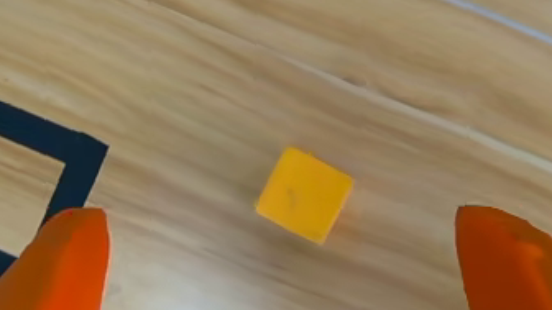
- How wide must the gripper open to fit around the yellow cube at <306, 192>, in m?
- Something like 0.040 m.
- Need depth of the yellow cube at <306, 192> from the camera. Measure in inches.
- The depth is 13.2 in.
